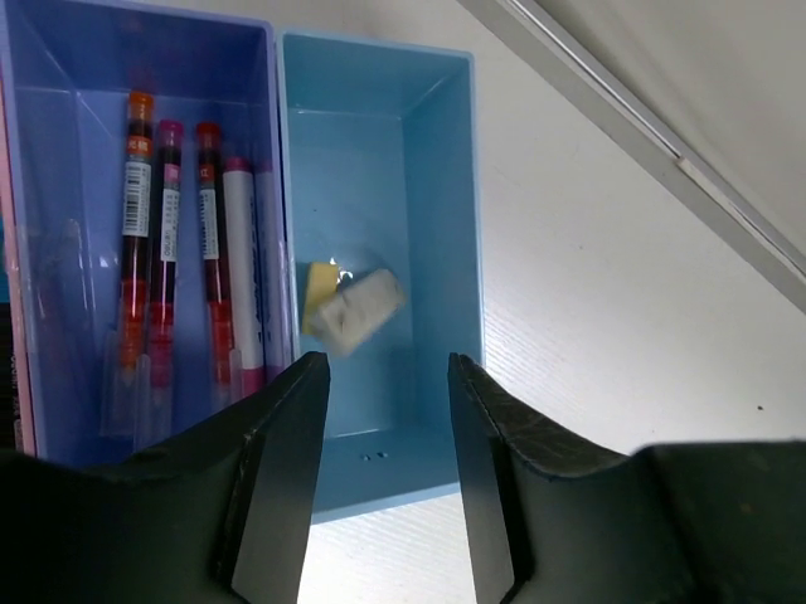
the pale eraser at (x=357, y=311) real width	0.024 m
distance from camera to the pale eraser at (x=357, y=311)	0.229 m
